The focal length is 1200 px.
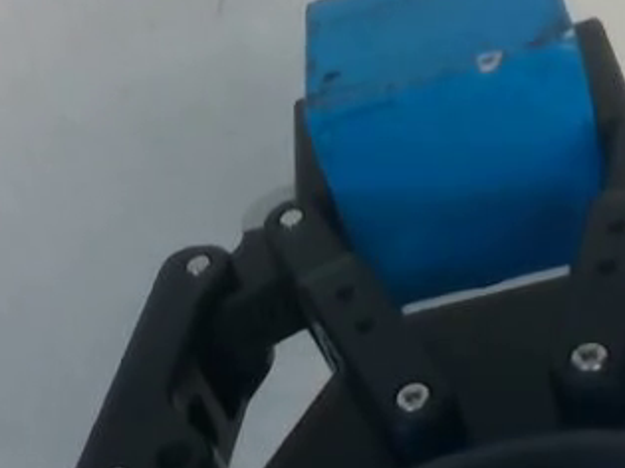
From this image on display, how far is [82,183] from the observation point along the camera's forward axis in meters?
0.498

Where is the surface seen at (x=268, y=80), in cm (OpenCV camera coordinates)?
(-1.7, -5.9, 46.7)

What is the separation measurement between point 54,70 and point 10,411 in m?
0.186

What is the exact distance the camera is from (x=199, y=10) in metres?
0.453

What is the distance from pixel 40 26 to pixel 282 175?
0.109 metres

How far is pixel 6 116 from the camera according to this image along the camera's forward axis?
0.483 metres

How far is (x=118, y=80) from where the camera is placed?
18.54 inches

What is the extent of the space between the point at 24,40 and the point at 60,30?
0.015 m

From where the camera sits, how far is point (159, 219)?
50.6 cm

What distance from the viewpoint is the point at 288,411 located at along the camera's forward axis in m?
0.563

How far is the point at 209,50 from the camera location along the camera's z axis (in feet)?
1.515

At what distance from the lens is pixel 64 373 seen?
55.9cm

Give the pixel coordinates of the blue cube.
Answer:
(451, 145)

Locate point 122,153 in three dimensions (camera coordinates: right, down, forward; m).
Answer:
(-0.077, -0.032, 0.489)
